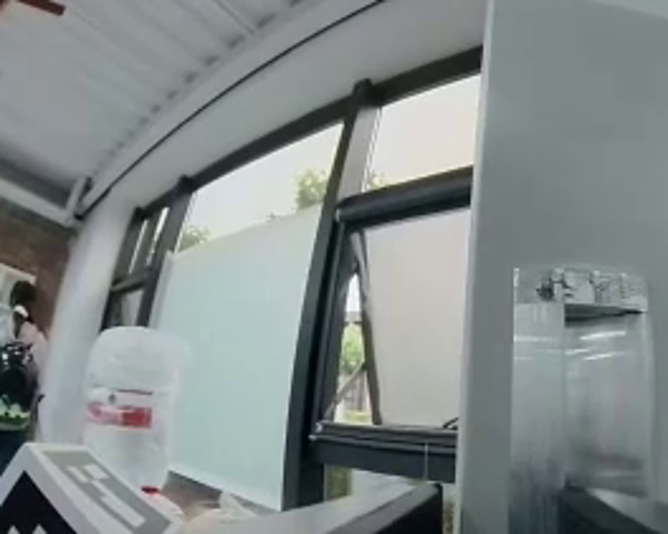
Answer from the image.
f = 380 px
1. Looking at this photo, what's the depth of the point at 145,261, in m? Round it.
Approximately 3.11 metres.
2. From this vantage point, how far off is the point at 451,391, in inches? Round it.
44 inches or so.
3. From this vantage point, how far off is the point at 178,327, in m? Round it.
It's about 2.28 metres away.
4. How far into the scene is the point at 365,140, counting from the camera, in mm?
Close to 1647 millimetres.
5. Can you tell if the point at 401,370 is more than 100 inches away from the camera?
no
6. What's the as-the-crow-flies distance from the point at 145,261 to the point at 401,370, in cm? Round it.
252 centimetres
